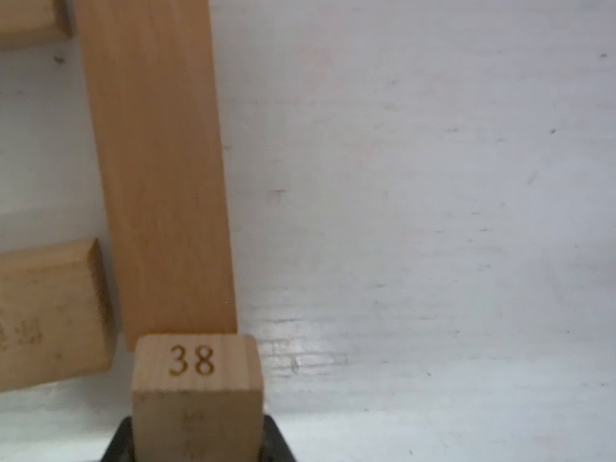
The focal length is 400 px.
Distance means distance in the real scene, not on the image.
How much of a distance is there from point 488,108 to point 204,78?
0.227ft

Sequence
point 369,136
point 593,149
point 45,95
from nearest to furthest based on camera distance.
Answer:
point 45,95
point 369,136
point 593,149

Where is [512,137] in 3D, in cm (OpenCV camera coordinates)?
(4.7, -2.1, 11.2)

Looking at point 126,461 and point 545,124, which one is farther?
point 545,124

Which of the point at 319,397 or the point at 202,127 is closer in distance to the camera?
the point at 202,127

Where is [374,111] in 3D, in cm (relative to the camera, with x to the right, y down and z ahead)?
(1.4, -2.6, 9.9)

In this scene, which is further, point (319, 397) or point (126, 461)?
point (319, 397)

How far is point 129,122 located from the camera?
0.070 m

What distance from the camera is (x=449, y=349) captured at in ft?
0.403

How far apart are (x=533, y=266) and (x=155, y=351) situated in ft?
0.324

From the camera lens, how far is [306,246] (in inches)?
4.01

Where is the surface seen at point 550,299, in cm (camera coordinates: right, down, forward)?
(6.1, 1.6, 12.8)

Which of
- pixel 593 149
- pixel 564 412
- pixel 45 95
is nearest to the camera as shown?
pixel 45 95

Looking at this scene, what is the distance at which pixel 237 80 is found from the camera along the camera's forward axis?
0.087 meters

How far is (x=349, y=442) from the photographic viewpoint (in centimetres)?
12.1

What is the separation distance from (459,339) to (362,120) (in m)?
0.062

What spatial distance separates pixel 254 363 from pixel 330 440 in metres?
0.050

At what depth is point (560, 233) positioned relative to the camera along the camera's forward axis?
0.406 ft

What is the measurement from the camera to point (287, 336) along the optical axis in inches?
4.19

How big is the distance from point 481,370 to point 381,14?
0.301 ft

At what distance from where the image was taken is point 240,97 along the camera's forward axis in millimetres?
88

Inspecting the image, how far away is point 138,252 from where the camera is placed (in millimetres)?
77

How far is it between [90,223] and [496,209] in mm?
100
